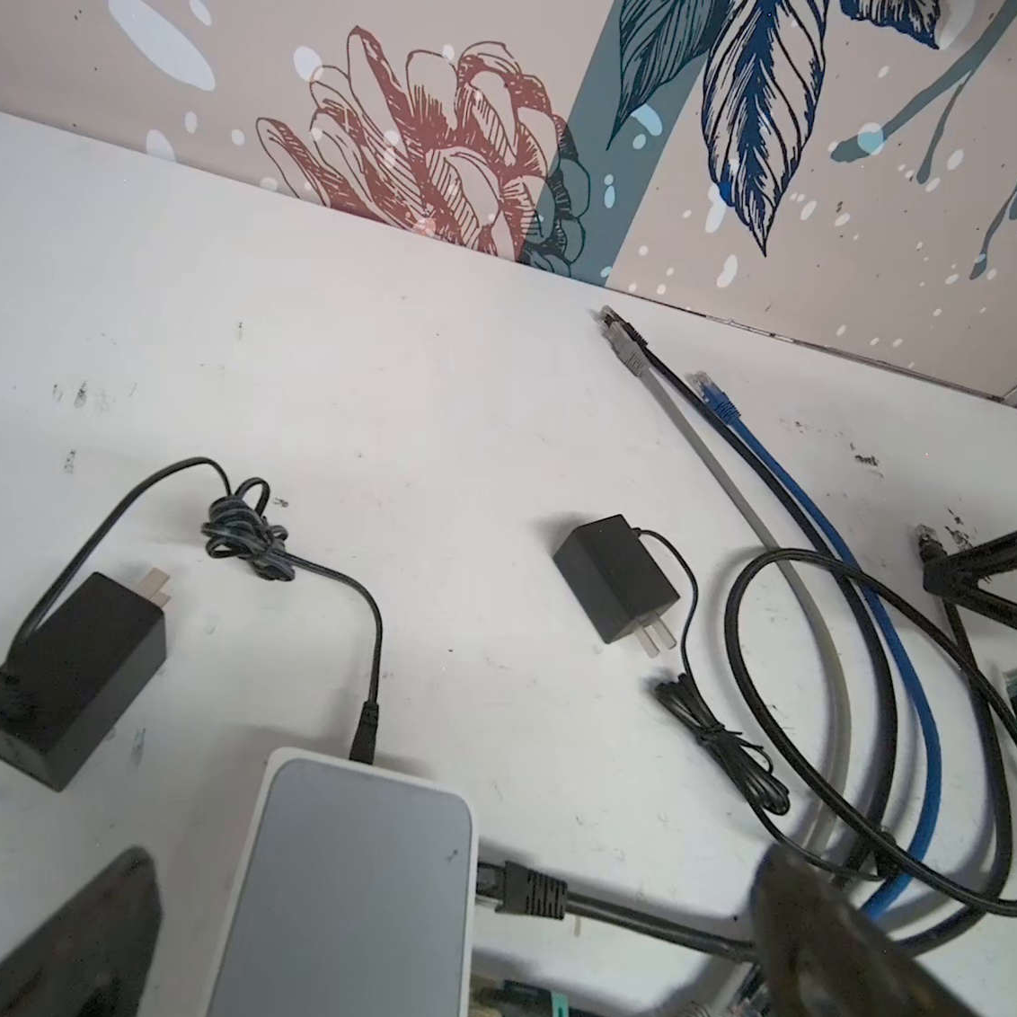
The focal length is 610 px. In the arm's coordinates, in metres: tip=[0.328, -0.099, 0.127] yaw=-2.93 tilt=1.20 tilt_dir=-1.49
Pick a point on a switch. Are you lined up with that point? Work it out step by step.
Switch: pixel (339, 932)
Where the gripper would land if lowered vertically: (330, 967)
Gap right in the picture ≈ 0.001 m
Gap up in the picture ≈ 0.007 m
Picture right, in the arm's axes = (cos(yaw), sin(yaw)) = (cos(-2.93), sin(-2.93)) = (-0.978, -0.210)
Picture up, in the arm's axes = (-sin(yaw), cos(yaw)) = (0.210, -0.978)
Move = gap right × picture right + gap up × picture up = 0.001 × (-0.978, -0.210) + 0.007 × (0.210, -0.978) = (0.000, -0.007) m
New position = tip + move = (0.328, -0.099) + (0.000, -0.007) = (0.328, -0.106) m
Length of the move = √(0.000² + (-0.007)²) = 0.007 m
Lined up (within 0.02 m)? 0.007 < 0.02, so yes
